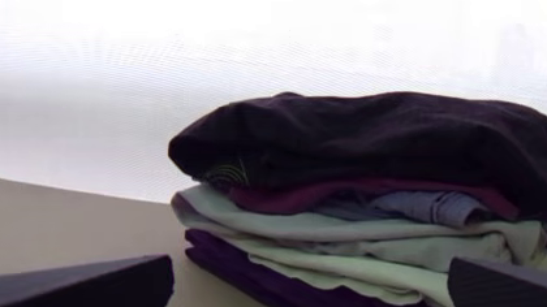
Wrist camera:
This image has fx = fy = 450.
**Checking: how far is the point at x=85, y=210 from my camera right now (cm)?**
It's roughly 51.8 cm from the lens.

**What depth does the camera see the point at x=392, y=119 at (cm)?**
I'd estimate 31.1 cm.

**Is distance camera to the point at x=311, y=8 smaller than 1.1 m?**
Yes.

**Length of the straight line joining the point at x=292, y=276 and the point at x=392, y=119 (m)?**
roughly 0.139 m

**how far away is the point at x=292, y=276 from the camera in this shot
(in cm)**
It's 33.1 cm away.

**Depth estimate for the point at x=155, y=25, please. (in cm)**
61.1 cm, roughly.

